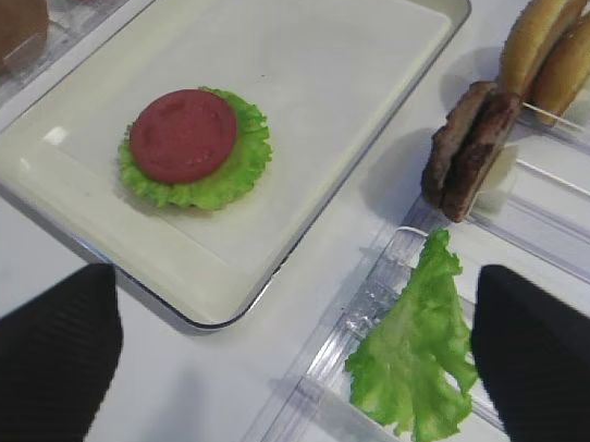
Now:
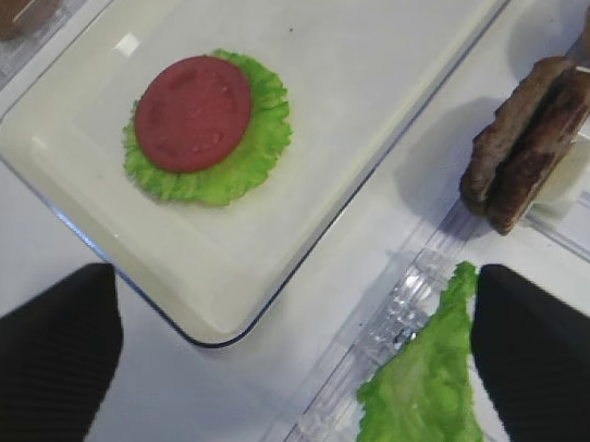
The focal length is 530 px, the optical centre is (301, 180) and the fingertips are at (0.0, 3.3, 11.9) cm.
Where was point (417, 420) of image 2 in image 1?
[408, 357]
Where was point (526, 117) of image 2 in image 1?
[470, 119]
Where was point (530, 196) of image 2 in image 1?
[478, 179]
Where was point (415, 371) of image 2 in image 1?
[404, 314]
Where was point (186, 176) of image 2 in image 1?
[179, 187]
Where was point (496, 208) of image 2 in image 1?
[452, 193]
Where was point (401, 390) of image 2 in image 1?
[391, 337]
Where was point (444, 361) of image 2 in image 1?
[431, 292]
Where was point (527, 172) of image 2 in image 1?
[475, 157]
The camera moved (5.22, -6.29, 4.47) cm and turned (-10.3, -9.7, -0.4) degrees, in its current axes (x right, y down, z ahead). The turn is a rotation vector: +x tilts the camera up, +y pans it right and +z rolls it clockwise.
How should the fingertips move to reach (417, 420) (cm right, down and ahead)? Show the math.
Same point in image 1: (408, 357)
Lens distortion: small
Without the rotation = (408, 357) rotated by (10.3, 9.7, 0.4) degrees = (498, 263)
Disparity in y = 263 - 420 = -157 px
Pixels from centre = 263 - 180 = 83 px
Depth = (focal length * move down - pixels from centre * move ahead) / disparity = (530 * (-6.29) - 83 * 4.47) / (-157) = (-3333.7 - 371.01) / (-157) = -3704.71 / (-157) = 23.6 cm
Right of the camera = (x - centre x) * depth / focal length = (417 - 301) * 23.6 / 530 = 5.2 cm
Down from the camera = (y - centre y) * depth / focal length = (420 - 180) * 23.6 / 530 = 10.7 cm
From the fingertips = (right, down, depth) - fingertips = (5.2, 10.7, 23.6) - (0.0, 3.3, 11.9) = (5.2, 7.4, 11.7) cm
Would closing now pinch that exact spot? no
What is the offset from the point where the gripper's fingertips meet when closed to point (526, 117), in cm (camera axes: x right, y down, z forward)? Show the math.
Same point in image 1: (470, 119)
Lens distortion: small
Without the rotation = (470, 119) rotated by (10.3, 9.7, 0.4) degrees = (586, 12)
Disparity in y = 12 - 117 = -105 px
Pixels from centre = 12 - 180 = -168 px
Depth = (focal length * move down - pixels from centre * move ahead) / disparity = (530 * (-6.29) - (-168) * 4.47) / (-105) = (-3333.7 - (-750.96)) / (-105) = -2582.74 / (-105) = 24.6 cm
Right of the camera = (x - centre x) * depth / focal length = (526 - 301) * 24.6 / 530 = 10.4 cm
Down from the camera = (y - centre y) * depth / focal length = (117 - 180) * 24.6 / 530 = -2.9 cm
From the fingertips = (right, down, depth) - fingertips = (10.4, -2.9, 24.6) - (0.0, 3.3, 11.9) = (10.4, -6.2, 12.7) cm
Would closing now pinch that exact spot? no
